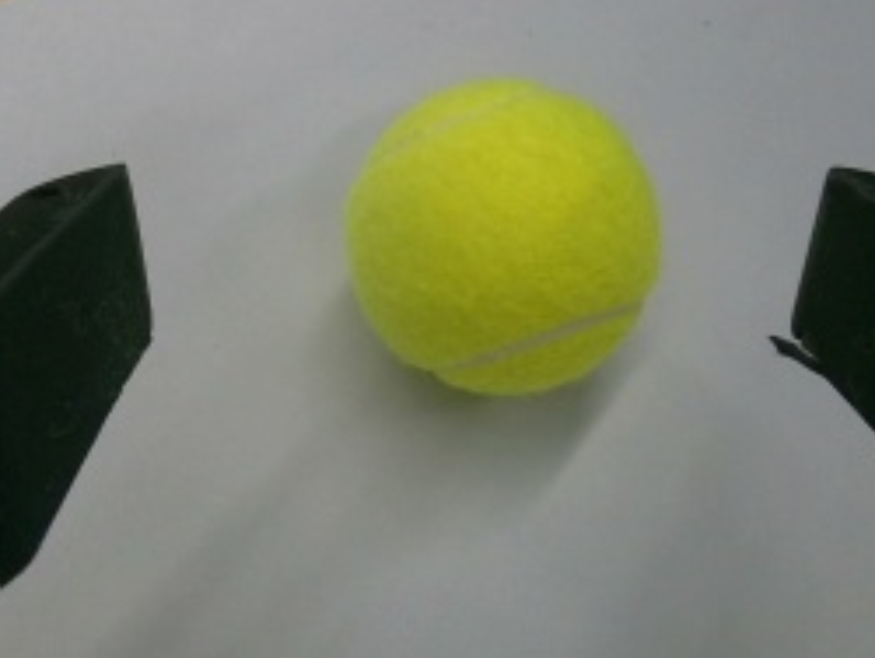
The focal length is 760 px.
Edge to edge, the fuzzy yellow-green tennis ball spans 60 millimetres.
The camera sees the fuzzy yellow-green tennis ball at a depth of 134 millimetres.
